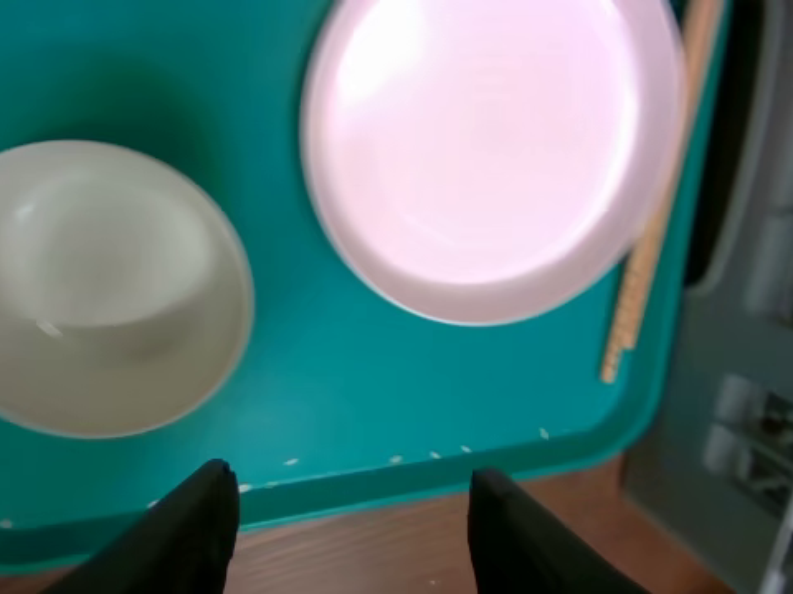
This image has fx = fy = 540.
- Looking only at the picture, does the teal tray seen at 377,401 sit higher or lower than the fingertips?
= higher
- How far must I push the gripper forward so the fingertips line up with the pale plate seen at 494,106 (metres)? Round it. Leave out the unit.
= 0.20
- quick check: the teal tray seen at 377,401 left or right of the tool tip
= right
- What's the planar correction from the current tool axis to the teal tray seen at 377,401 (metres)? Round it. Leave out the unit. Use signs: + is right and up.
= [0.01, -0.11]
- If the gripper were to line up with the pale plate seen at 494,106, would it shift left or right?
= right
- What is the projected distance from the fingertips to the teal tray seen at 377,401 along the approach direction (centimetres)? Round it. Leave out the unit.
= 18
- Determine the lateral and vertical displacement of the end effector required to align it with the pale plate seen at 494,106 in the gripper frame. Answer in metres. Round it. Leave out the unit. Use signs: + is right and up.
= [0.07, 0.04]
